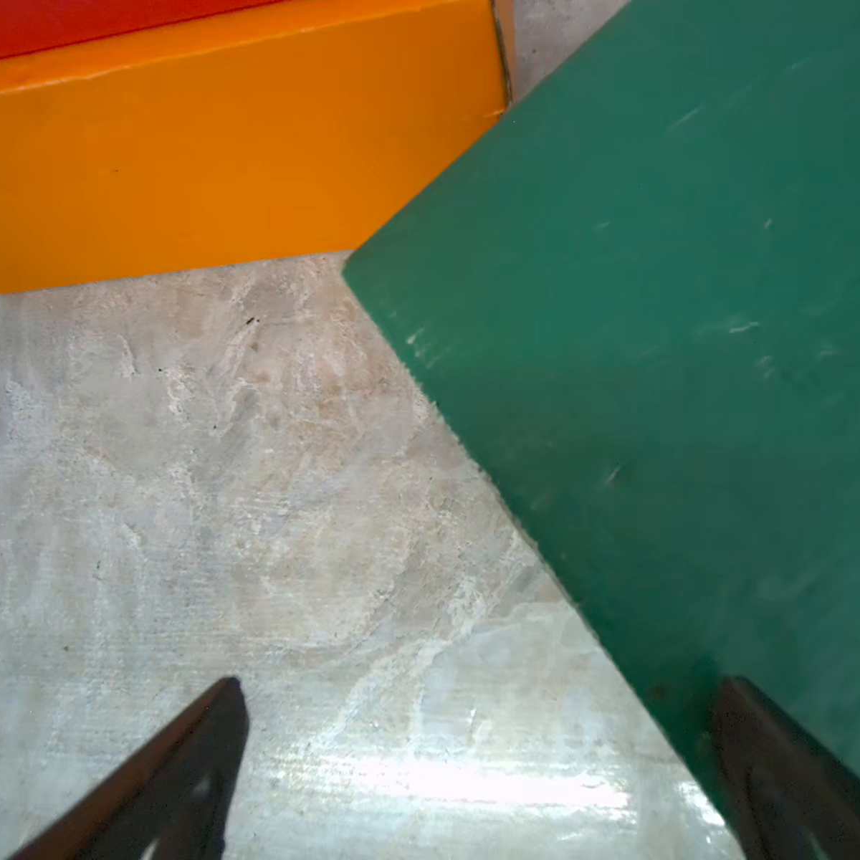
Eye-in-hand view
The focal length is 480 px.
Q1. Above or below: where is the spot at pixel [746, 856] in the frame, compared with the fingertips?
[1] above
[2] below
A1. 2

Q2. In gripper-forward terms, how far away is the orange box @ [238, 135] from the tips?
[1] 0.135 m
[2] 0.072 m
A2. 1

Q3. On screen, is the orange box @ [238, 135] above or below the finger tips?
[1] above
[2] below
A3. 1

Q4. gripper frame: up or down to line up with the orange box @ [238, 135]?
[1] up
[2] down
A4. 1

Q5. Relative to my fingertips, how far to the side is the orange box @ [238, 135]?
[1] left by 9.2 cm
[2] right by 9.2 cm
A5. 1

